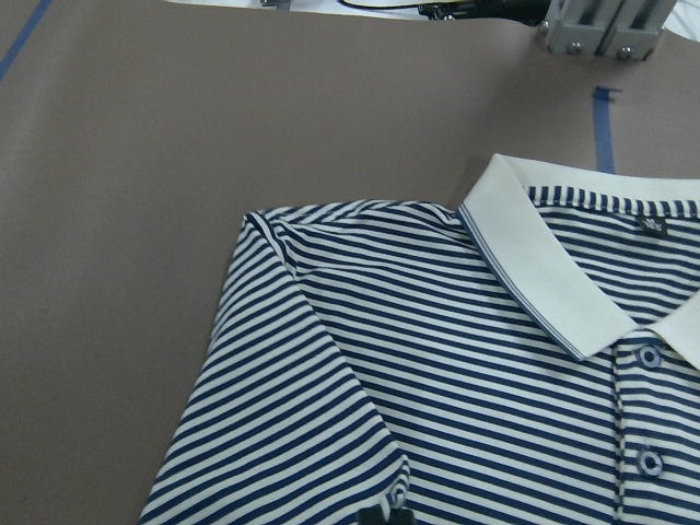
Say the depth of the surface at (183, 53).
Roughly 0.352 m
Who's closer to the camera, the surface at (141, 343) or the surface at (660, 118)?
The surface at (141, 343)
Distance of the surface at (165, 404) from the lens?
Roughly 0.241 m
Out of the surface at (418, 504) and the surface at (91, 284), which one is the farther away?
The surface at (91, 284)
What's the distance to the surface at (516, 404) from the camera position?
Roughly 0.237 m
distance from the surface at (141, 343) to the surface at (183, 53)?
Roughly 0.210 m
